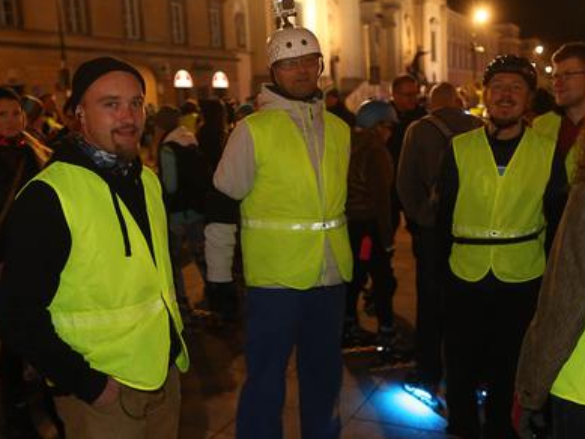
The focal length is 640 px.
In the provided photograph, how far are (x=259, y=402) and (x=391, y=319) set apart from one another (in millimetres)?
2671

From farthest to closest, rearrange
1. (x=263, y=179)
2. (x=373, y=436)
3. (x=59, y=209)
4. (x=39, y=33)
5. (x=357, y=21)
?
(x=357, y=21) > (x=39, y=33) > (x=373, y=436) > (x=263, y=179) > (x=59, y=209)

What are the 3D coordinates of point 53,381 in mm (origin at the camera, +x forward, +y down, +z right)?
(2159, 541, -797)

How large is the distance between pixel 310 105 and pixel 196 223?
12.4ft

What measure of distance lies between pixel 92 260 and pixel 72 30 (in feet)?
100.0

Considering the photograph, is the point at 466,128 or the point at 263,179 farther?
the point at 466,128

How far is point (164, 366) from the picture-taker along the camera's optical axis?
2.39m

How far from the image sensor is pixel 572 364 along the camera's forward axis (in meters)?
2.26

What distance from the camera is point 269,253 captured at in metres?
3.20

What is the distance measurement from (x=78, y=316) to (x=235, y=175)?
118 centimetres

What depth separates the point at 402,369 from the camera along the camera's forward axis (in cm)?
525

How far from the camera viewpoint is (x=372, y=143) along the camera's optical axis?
5.44 meters

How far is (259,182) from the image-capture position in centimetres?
321

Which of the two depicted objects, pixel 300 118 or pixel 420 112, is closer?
pixel 300 118

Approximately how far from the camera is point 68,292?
2.21 metres

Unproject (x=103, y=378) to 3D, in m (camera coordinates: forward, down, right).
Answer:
(2.19, 0.54, -0.64)

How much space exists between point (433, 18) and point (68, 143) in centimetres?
6850

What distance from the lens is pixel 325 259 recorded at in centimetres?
328

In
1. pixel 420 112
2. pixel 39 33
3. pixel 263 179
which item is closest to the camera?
pixel 263 179

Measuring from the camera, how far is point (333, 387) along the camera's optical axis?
11.3 ft

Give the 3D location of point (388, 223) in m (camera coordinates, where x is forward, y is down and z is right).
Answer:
(5.48, 0.03, 0.83)

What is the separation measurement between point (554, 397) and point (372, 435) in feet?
6.63

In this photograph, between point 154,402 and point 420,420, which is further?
point 420,420
